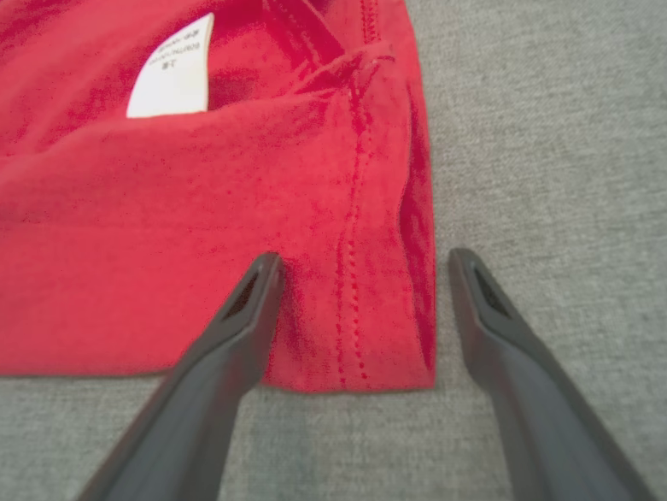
Question: distance camera the point at (395, 450)
[m] Tell me briefly.
Answer: 0.088 m, roughly.

Question: Estimate depth: the point at (373, 353). [m] Tell me briefly.
Answer: About 0.092 m.

Question: Figure out whether the point at (550, 327) or the point at (200, 274) is nearer the camera. Tell me briefly.
Answer: The point at (550, 327) is closer.

Question: How far is the point at (423, 384) from me, looking through this camera? [m] Tell me briefly.
Answer: Somewhere near 0.090 m.

Question: What's the as-the-crow-flies distance from the point at (395, 450) to the point at (658, 79)? [m] Tell me briefly.
Answer: They're about 0.109 m apart.

Question: Using depth, how far is the point at (200, 274) from the point at (339, 321)? [m] Tell me briefly.
Answer: Estimated: 0.041 m.

Question: Report the depth value at the point at (658, 79). [m] Tell me briefly.
Answer: About 0.099 m from the camera.

